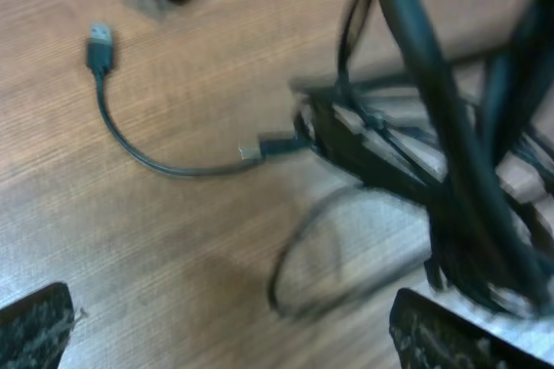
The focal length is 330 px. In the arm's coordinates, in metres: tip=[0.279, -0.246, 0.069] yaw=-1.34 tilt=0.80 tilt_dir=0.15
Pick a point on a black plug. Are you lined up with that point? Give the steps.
Black plug: pixel (100, 41)
Where the gripper would land if lowered straight down: (221, 302)
Error right in the image: about -0.079 m
Error up in the image: about 0.152 m
Image right, in the arm's axes = (cos(yaw), sin(yaw)) = (cos(-1.34), sin(-1.34)) = (0.229, -0.973)
Image up, in the arm's axes = (-sin(yaw), cos(yaw)) = (0.973, 0.229)
Move = error right * image right + error up * image up = -0.079 * (0.229, -0.973) + 0.152 * (0.973, 0.229) = (0.130, 0.112) m
Target = tip + move = (0.279, -0.246) + (0.130, 0.112) = (0.409, -0.134) m
Distance to move = sqrt(0.130^2 + 0.112^2) = 0.172 m
Lined up (within 0.02 m)? 0.172 >= 0.02, so no
